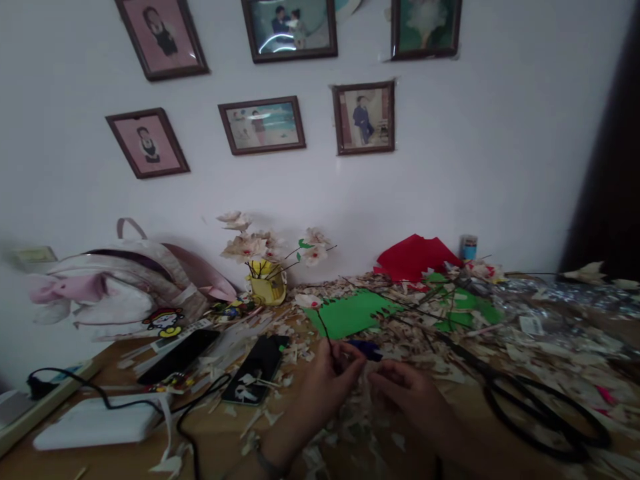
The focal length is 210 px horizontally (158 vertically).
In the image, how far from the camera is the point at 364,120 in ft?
1.742

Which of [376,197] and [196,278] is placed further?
[196,278]

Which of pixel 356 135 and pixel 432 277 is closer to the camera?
pixel 356 135

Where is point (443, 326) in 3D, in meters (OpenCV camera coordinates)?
(0.273, 0.255, 0.461)

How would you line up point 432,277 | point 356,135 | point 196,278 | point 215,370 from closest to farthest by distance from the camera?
point 215,370, point 356,135, point 432,277, point 196,278

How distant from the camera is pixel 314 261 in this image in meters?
0.546

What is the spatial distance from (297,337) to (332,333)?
0.083 meters

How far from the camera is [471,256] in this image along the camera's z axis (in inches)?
25.33

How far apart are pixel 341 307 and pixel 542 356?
1.252 feet

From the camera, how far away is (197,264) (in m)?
0.695

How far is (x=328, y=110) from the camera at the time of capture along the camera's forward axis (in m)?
0.527

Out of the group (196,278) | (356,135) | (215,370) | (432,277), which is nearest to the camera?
(215,370)

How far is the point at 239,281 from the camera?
0.721 metres

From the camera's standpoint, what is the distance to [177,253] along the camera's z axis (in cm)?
67.7

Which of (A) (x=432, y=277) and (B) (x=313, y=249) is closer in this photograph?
(B) (x=313, y=249)

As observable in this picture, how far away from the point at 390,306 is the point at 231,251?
42.1 centimetres

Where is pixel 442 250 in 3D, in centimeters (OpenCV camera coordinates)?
(39.2, 4.6, 66.5)

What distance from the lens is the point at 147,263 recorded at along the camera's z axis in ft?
1.800

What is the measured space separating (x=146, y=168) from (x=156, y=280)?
416 mm

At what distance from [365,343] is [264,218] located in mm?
502

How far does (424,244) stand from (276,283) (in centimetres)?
48.5

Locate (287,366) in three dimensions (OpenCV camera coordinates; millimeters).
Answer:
(-60, 319, 398)

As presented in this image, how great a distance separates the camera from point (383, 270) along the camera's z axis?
613 millimetres
